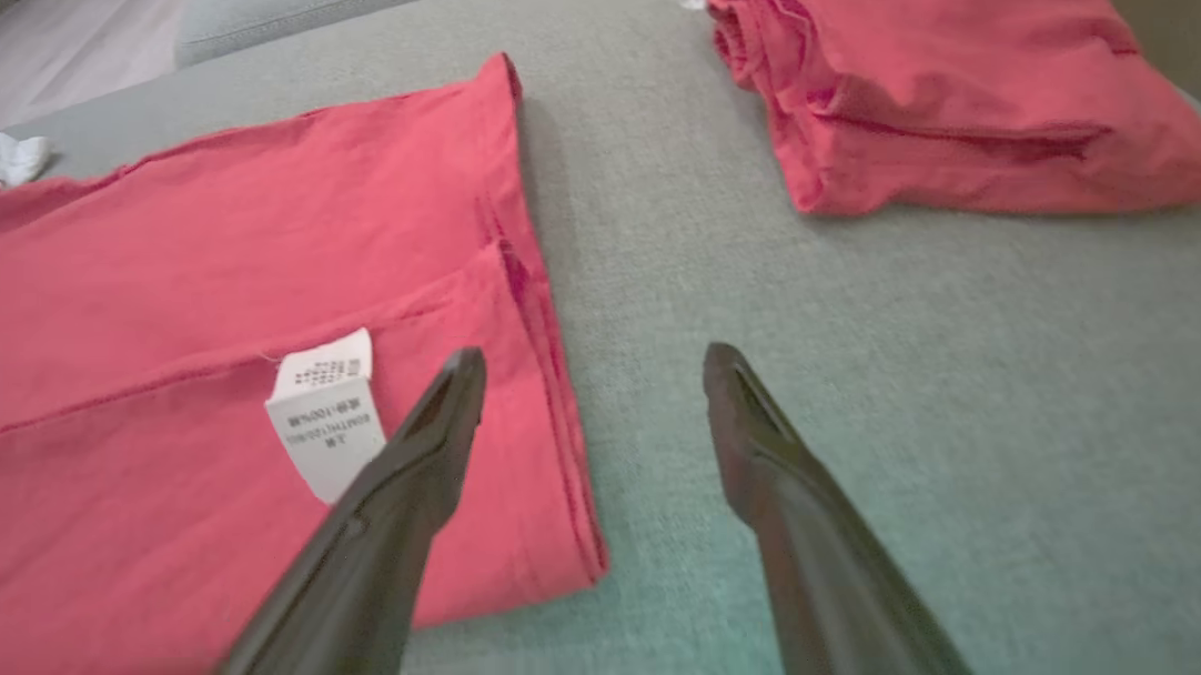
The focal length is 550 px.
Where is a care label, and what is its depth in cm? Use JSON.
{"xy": [325, 417], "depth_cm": 14.0}
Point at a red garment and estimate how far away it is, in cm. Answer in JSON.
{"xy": [99, 512], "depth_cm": 15.7}
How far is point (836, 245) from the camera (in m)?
0.18
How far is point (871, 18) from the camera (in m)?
0.18
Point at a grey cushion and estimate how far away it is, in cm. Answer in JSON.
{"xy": [1026, 371], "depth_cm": 15.0}
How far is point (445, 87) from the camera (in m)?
0.25
